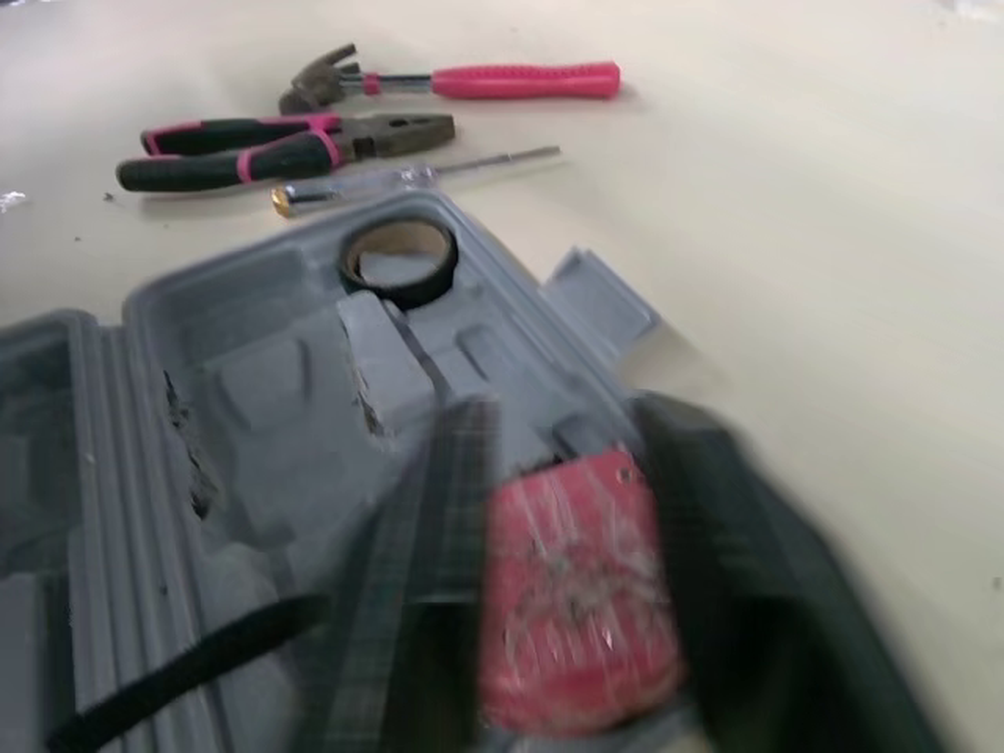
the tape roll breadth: 4.1 cm.
